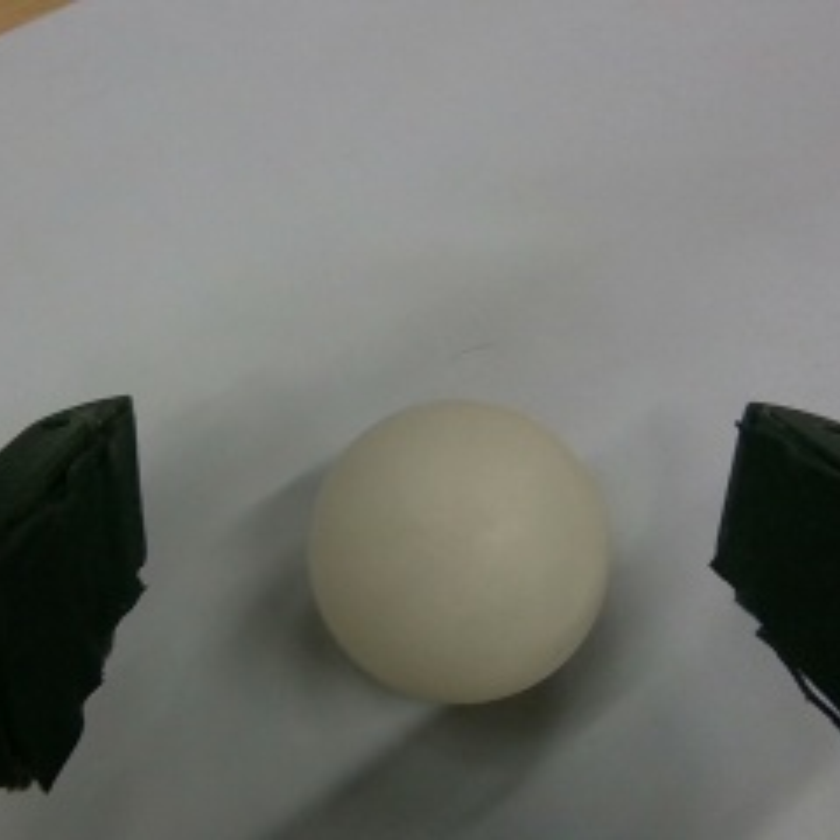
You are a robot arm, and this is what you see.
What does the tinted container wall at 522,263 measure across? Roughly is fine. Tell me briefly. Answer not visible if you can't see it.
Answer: not visible
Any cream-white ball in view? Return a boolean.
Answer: True
